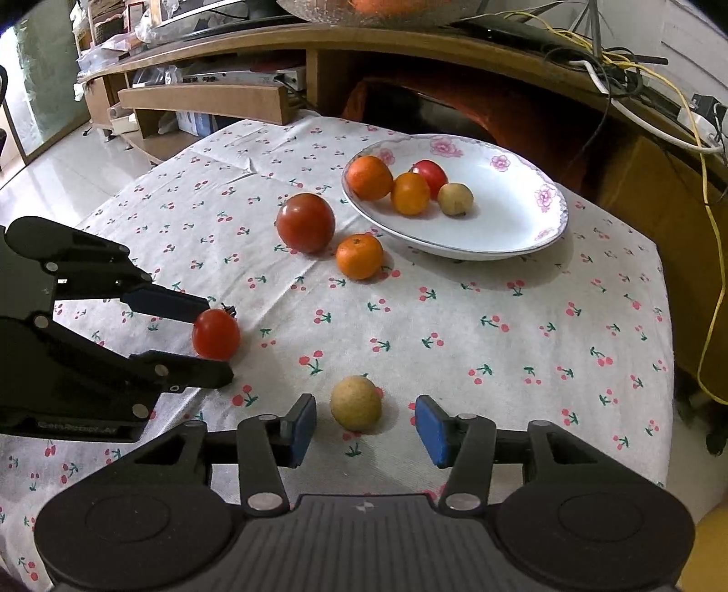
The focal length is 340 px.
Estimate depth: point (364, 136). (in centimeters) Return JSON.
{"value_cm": 36.0}
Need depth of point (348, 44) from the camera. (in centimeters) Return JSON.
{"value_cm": 30.0}
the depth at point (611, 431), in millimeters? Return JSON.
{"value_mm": 151}
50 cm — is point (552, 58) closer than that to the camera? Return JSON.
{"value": true}
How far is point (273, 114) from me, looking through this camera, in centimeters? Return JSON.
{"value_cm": 38.2}
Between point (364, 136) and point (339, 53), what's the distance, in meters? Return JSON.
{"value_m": 0.153}
